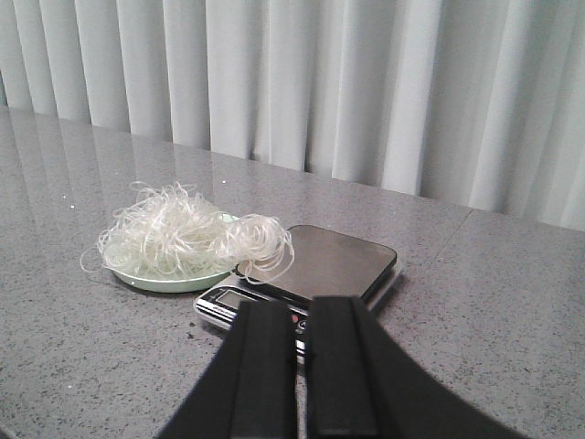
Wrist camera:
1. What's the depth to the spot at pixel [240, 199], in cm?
Its depth is about 72.5cm.
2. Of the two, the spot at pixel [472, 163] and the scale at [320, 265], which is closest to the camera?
The scale at [320, 265] sits closer.
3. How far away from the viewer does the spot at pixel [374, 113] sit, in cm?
Its depth is about 81.7cm.
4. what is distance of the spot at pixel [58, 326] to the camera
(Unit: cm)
43.2cm.
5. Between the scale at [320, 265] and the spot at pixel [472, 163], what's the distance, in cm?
approx 40.0cm
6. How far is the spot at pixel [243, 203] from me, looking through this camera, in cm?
About 71.4cm from the camera.
